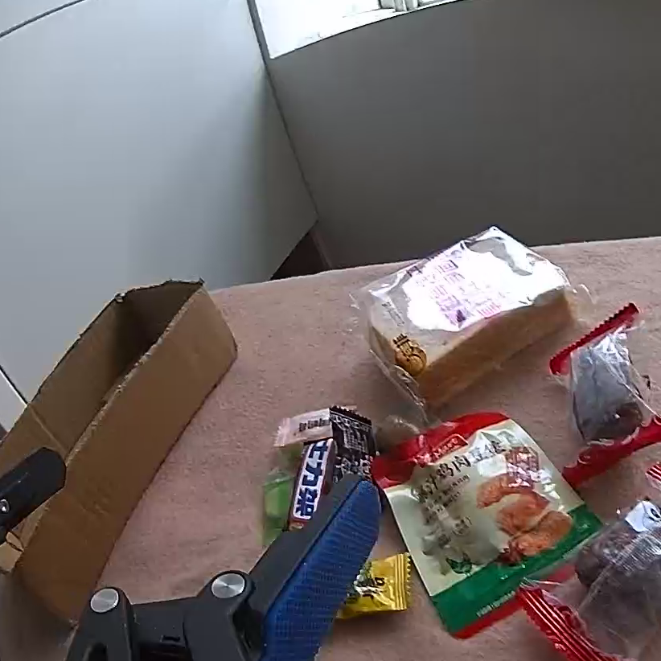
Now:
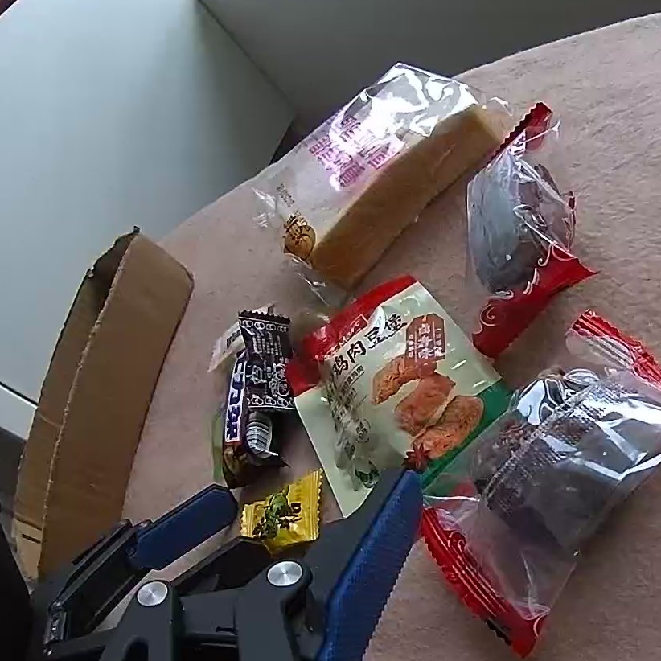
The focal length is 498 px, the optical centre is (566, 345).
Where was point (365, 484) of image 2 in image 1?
[455, 570]
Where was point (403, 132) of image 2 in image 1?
[505, 292]
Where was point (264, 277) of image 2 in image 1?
[329, 376]
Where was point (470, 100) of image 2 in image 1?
[562, 281]
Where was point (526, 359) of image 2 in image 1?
[602, 492]
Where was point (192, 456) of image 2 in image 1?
[231, 516]
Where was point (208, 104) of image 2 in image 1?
[250, 182]
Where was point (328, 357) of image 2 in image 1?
[430, 462]
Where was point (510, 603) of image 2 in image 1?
[606, 656]
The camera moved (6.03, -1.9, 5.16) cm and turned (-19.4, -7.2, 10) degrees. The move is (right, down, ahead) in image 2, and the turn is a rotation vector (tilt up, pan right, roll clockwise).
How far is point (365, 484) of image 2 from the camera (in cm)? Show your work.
Same point in image 1: (455, 570)
Lens distortion: too large to triangulate
Depth ≈ 15.8 cm
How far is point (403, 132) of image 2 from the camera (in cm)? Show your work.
Same point in image 1: (505, 292)
Lens distortion: too large to triangulate
Depth ≈ 19.8 cm
